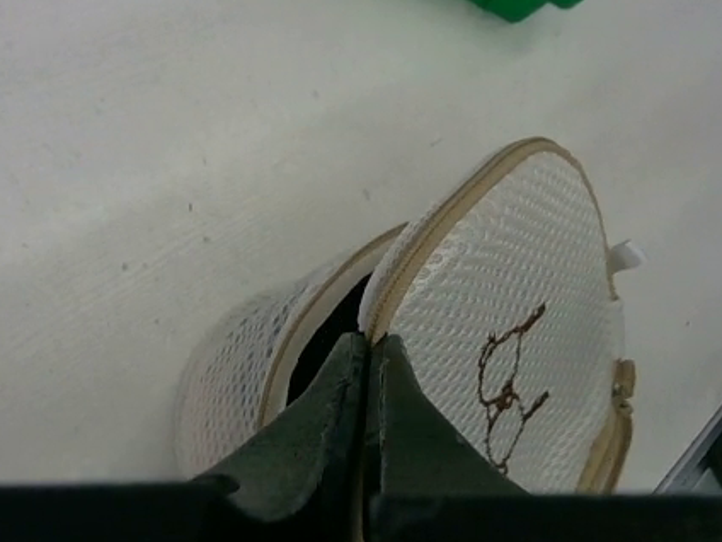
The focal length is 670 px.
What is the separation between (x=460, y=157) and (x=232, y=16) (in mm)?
163

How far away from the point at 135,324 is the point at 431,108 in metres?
0.221

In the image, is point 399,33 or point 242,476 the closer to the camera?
point 242,476

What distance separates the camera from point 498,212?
6.68 inches

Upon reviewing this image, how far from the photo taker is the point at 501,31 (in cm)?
45.7

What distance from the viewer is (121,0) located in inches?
14.04

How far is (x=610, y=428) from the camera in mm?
253

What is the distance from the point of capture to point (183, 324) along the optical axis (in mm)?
341

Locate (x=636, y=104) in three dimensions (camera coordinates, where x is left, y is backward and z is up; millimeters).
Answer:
(-216, -497, 130)

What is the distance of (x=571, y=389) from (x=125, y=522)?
8.25 inches

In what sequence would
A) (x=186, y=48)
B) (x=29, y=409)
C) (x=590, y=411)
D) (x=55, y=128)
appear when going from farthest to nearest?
1. (x=186, y=48)
2. (x=55, y=128)
3. (x=29, y=409)
4. (x=590, y=411)

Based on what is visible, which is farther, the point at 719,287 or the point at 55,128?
the point at 719,287

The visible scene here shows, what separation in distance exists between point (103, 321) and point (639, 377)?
34.1 cm

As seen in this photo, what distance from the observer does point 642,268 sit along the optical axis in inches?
18.49

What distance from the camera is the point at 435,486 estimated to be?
0.112 feet

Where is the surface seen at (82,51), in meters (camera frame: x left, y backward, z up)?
(0.142, -0.344, 0.112)

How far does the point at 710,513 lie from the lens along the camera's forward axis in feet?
0.106

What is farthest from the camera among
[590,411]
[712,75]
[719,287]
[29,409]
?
[712,75]

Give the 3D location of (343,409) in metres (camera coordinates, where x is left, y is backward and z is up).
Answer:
(0.002, -0.098, -0.020)

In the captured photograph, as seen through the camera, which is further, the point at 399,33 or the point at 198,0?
the point at 399,33

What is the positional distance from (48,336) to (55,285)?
2.4cm

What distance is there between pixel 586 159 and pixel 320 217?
0.212m

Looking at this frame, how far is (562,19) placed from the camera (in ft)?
1.585
